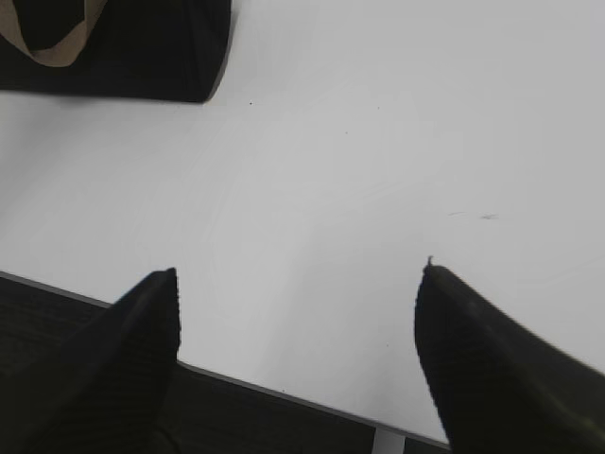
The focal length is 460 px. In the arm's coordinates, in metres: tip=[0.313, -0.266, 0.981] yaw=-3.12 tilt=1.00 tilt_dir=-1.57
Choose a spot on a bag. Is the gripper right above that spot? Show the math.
Bag: pixel (158, 49)
Going straight down, the gripper lands at: (283, 432)
Offset right in the image ≈ -0.115 m
Offset up in the image ≈ 0.302 m
Image right, in the arm's axes = (cos(yaw), sin(yaw)) = (cos(-3.12), sin(-3.12)) = (-1.000, -0.022)
Image up, in the arm's axes = (-sin(yaw), cos(yaw)) = (0.022, -1.000)
Move = offset right * image right + offset up * image up = -0.115 * (-1.000, -0.022) + 0.302 * (0.022, -1.000) = (0.122, -0.299) m
Goal = tip + move = (0.313, -0.266) + (0.122, -0.299) = (0.435, -0.565) m
Distance to move = sqrt(0.122^2 + (-0.299)^2) = 0.323 m
Lined up (within 0.02 m)? 0.323 >= 0.02, so no
